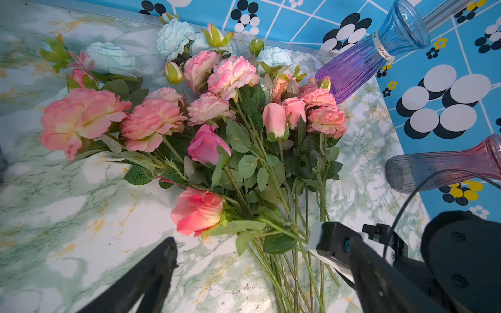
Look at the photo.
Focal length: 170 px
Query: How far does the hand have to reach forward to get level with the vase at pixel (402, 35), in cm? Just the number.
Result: 29
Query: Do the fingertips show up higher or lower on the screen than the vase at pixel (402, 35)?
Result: lower
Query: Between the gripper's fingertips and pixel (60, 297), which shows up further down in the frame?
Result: pixel (60, 297)
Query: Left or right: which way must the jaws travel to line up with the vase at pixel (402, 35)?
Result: right
